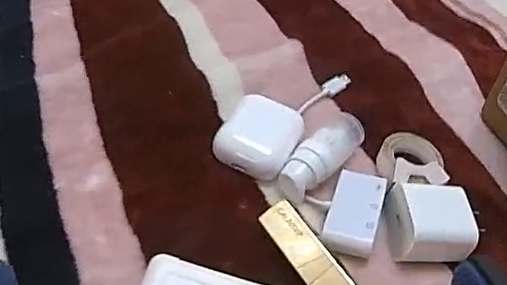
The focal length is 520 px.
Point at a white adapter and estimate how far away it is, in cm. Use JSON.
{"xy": [355, 201], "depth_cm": 27.2}
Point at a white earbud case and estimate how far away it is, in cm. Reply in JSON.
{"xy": [254, 137], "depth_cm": 29.2}
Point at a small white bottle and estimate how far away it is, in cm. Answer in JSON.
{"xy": [317, 162], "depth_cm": 28.3}
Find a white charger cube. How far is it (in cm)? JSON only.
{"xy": [431, 223], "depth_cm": 25.2}
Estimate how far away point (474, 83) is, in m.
0.382
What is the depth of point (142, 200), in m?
0.263
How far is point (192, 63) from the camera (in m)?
0.351
